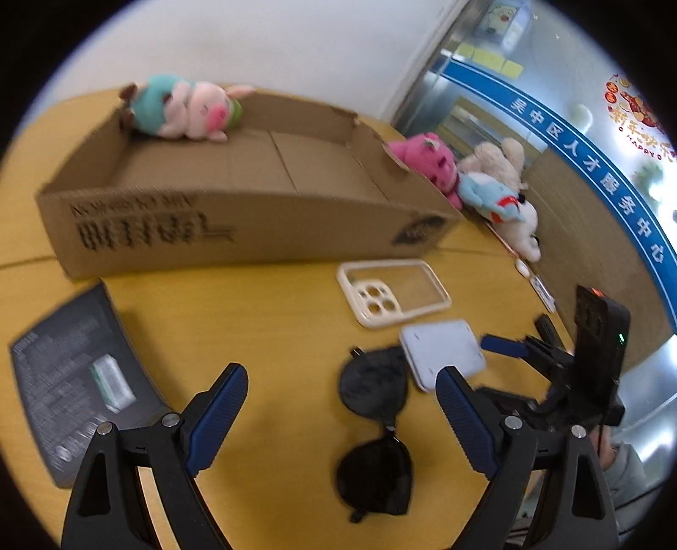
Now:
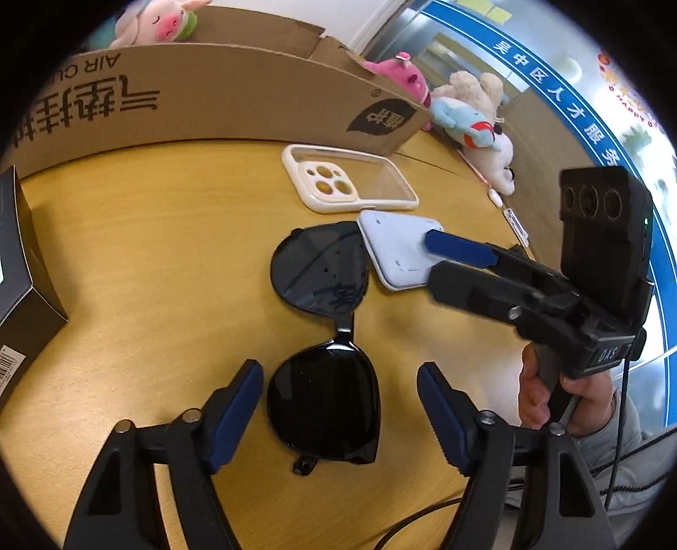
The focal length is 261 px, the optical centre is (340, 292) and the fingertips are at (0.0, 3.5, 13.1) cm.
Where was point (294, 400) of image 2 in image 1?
[354, 475]
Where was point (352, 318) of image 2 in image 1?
[395, 420]
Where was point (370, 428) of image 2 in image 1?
[406, 492]
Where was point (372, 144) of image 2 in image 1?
[411, 250]
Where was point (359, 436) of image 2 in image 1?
[397, 497]
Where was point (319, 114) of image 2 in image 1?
[368, 237]
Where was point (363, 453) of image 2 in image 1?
[400, 508]
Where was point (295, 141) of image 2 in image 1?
[348, 258]
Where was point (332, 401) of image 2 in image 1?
[382, 476]
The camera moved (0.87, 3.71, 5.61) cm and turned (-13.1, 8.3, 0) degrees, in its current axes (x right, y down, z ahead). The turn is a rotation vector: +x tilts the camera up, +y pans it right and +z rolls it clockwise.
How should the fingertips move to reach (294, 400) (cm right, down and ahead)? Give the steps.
In image 1: (354, 475)
Lens distortion: too large to triangulate
Estimated depth ≈ 11.3 cm
Right of the camera ≈ -2.1 cm
Down from the camera ≈ 5.0 cm
From the fingertips = (right, down, depth) - fingertips = (-2.1, 5.0, 11.3) - (0.0, 3.5, 13.1) = (-2.1, 1.5, -1.8) cm
If I closed now, would that point be between the fingertips? maybe
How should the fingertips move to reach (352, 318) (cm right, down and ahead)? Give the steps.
In image 1: (395, 420)
Lens distortion: too large to triangulate
Estimated depth ≈ 14.4 cm
Right of the camera = (x - centre x) × depth / focal length = (352 - 340) × 14.4 / 261 = 0.7 cm
Down from the camera = (y - centre y) × depth / focal length = (318 - 292) × 14.4 / 261 = 1.4 cm
From the fingertips = (right, down, depth) - fingertips = (0.7, 1.4, 14.4) - (0.0, 3.5, 13.1) = (0.7, -2.1, 1.3) cm
If I closed now, would that point be between the fingertips? no
